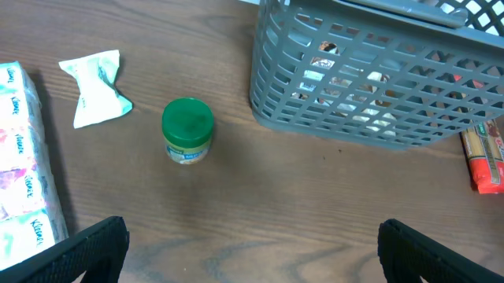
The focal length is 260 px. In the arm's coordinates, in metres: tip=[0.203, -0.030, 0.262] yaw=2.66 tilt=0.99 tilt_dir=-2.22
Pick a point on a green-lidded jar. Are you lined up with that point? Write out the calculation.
Green-lidded jar: at (187, 116)
Where the gripper would land if lowered vertically: (199, 268)
Offset right in the image ≈ -0.039 m
Offset up in the image ≈ 0.172 m
Image right, in the arm's axes = (cos(yaw), sin(yaw)) = (cos(2.66), sin(2.66)) = (-0.886, 0.463)
Image up, in the arm's axes = (-sin(yaw), cos(yaw)) = (-0.463, -0.886)
Move = offset right · image right + offset up · image up = -0.039 · (-0.886, 0.463) + 0.172 · (-0.463, -0.886) = (-0.045, -0.170) m
Goal = tip + move = (0.203, -0.030) + (-0.045, -0.170) = (0.158, -0.200) m
Length of the move = √((-0.045)² + (-0.170)²) = 0.176 m
Lined up (within 0.02 m)? 0.176 ≥ 0.02, so no
